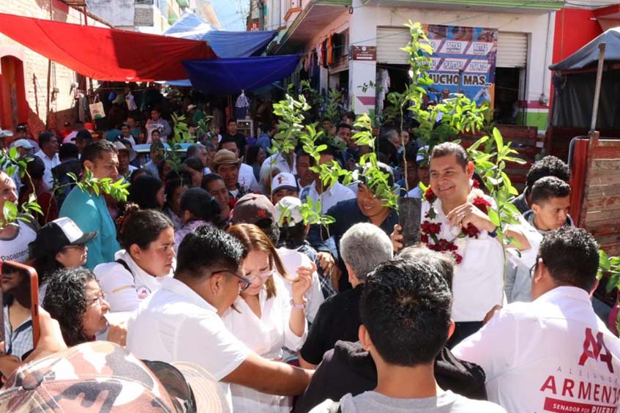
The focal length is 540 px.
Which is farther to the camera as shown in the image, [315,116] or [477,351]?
[315,116]

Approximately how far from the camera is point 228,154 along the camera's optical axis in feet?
19.1

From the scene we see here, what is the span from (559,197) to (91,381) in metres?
3.30

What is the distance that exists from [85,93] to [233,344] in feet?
57.5

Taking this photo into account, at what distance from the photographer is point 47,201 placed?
15.8 ft

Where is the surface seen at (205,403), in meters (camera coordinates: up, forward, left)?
(-0.52, 1.45, 0.28)

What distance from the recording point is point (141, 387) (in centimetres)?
105

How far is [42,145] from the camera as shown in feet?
24.2

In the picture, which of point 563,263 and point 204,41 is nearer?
point 563,263

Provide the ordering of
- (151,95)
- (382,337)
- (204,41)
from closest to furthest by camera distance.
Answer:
(382,337), (204,41), (151,95)

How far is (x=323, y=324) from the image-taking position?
2.33 meters

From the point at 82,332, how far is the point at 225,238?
822mm

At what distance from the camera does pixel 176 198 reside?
4737mm

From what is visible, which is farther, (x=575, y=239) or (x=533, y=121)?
(x=533, y=121)

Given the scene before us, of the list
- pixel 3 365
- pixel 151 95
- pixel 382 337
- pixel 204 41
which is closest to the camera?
pixel 382 337

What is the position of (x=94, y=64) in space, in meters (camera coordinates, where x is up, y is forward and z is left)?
(2.65, 10.11, 4.03)

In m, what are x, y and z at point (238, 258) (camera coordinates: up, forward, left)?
(-0.21, 2.20, 0.29)

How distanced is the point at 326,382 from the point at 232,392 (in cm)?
73

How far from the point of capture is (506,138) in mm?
7657

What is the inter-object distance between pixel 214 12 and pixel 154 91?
5325 cm

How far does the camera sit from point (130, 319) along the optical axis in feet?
6.86

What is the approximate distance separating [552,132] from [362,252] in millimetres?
6424

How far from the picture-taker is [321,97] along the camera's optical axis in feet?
37.4
